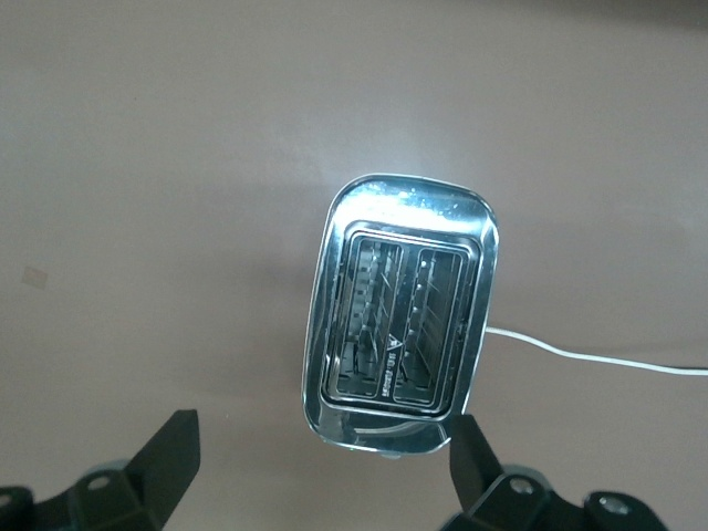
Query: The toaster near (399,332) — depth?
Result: Depth: 37.5 cm.
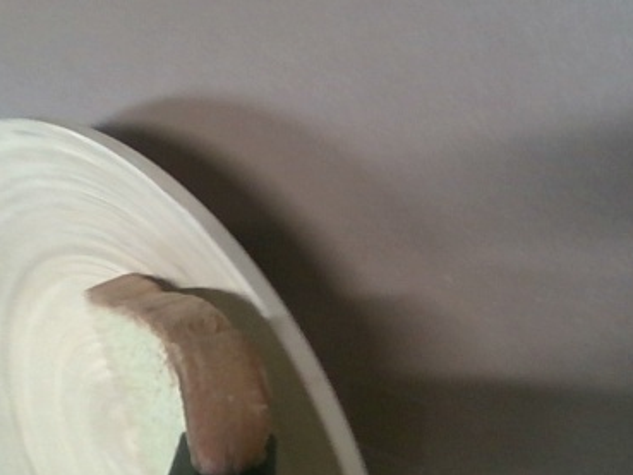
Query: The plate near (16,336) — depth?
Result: Depth: 33.1 cm.
